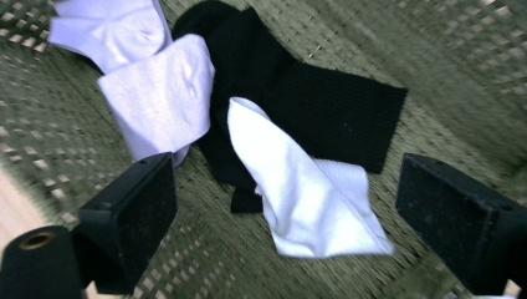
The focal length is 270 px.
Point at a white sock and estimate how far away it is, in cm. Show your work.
Pixel: (158, 90)
Edge pixels: (121, 130), (212, 84)
Span in the image = sqrt((212 - 121)^2 + (130 - 84)^2) = 102 px
Physical span ≈ 8.2 cm
Depth = focal length * physical span / span in the image = 270 * 8.2 / 102 = 21.7 cm
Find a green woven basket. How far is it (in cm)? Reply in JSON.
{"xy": [441, 47], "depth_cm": 22.2}
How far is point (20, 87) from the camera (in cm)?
19.2
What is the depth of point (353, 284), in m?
0.227
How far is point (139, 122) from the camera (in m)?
0.214
